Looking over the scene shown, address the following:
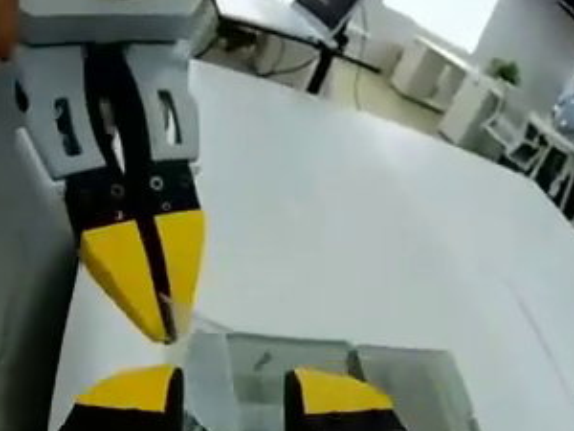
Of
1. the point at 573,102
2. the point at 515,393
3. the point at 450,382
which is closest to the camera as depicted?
the point at 450,382

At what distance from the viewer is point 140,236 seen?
14.8 centimetres

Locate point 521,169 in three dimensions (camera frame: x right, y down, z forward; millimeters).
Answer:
(2070, -361, 3111)

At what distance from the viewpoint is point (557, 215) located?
0.984m

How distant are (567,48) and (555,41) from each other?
10.91 inches

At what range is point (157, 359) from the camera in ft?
0.845

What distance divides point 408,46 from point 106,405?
17.182 ft

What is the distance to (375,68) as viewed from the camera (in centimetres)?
477.5

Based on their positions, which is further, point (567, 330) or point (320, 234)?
point (567, 330)

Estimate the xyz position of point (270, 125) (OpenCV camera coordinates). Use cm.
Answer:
(-2.4, -14.0, 62.3)

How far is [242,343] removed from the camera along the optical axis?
9.78 inches

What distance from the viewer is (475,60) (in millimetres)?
4783

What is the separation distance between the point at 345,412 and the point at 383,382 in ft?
0.739

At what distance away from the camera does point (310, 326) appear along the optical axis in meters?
0.339

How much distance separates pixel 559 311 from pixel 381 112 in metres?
3.295

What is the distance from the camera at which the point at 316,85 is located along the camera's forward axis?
41.04 inches

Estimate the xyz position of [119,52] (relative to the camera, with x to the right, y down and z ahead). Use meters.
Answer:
(-0.072, -0.071, 0.155)

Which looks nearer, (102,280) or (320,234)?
(102,280)

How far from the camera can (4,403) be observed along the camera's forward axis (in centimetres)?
18.8

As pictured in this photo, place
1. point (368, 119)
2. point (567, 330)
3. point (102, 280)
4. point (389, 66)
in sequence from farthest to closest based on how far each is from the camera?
point (389, 66) → point (368, 119) → point (567, 330) → point (102, 280)

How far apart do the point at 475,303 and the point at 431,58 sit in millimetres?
4429

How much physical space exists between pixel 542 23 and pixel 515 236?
5712mm
